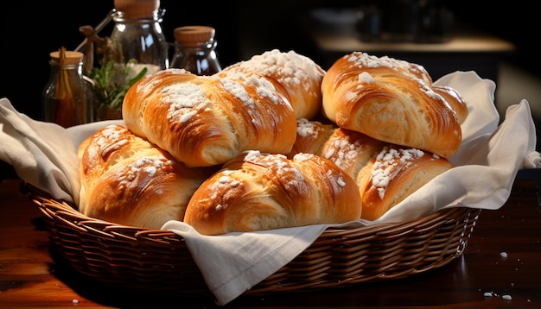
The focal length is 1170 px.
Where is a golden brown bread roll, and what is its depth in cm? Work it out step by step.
Location: (272, 195)
Edges: (187, 205), (355, 186)
Size in the image = √((355 - 187)² + (205 - 186)²) = 169 px
Real size ≈ 14.0 cm
Distance from the camera = focal length · real size / size in the image = 1170 · 14.0 / 169 = 96.9 cm
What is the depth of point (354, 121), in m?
1.06
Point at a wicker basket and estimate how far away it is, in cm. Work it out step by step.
Location: (298, 274)
Edges: (53, 243), (461, 254)
Size in the image = √((461 - 53)² + (254 - 243)²) = 408 px
Real size ≈ 34.4 cm
Distance from the camera = focal length · real size / size in the image = 1170 · 34.4 / 408 = 98.6 cm
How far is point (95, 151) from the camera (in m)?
1.07
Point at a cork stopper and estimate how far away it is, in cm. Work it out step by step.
Location: (194, 34)
Edges: (175, 36), (213, 34)
Size in the image = √((213 - 175)² + (36 - 34)²) = 38 px
Real size ≈ 4.2 cm
Distance from the camera = focal length · real size / size in the image = 1170 · 4.2 / 38 = 129.3 cm
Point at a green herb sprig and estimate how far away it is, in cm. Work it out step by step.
Location: (113, 83)
Edges: (94, 98), (136, 61)
Size in the image = √((136 - 94)² + (98 - 61)²) = 56 px
Real size ≈ 6.0 cm
Distance from the camera = focal length · real size / size in the image = 1170 · 6.0 / 56 = 125.4 cm
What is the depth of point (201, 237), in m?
0.94
